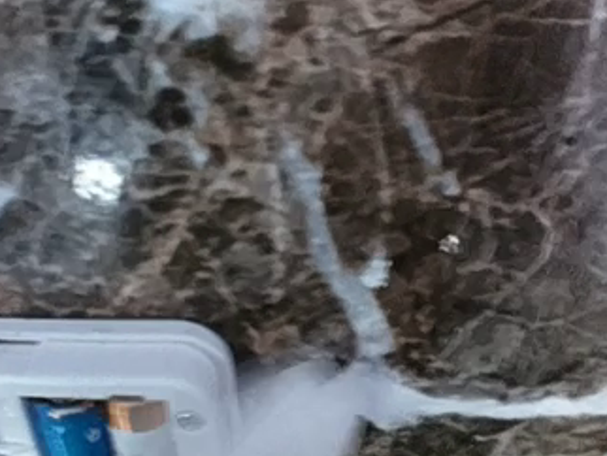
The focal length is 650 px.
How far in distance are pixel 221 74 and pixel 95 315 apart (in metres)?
0.04

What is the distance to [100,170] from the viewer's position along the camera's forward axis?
0.08m

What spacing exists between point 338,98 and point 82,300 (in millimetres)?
48

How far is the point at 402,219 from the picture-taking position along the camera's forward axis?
88 mm

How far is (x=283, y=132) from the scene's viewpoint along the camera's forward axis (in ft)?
0.27

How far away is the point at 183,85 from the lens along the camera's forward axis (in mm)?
79

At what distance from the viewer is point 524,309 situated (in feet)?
0.31

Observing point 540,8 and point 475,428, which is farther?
point 475,428

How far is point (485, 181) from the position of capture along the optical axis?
86mm

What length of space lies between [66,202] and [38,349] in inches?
0.87

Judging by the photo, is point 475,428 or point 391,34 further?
point 475,428

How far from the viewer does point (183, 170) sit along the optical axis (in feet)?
0.28

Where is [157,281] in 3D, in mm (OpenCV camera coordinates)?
(-21, 8, 91)

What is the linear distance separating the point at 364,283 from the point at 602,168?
1.50 inches

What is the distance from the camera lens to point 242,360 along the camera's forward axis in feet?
0.32

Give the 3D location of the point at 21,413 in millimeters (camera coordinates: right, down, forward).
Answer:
(-40, 28, 85)

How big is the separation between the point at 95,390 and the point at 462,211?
56 mm

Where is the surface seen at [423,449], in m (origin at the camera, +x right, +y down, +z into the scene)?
(0.021, 0.039, 0.108)

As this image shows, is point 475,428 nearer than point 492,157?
No

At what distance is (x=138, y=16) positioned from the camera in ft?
0.24

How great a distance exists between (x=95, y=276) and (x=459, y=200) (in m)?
0.05
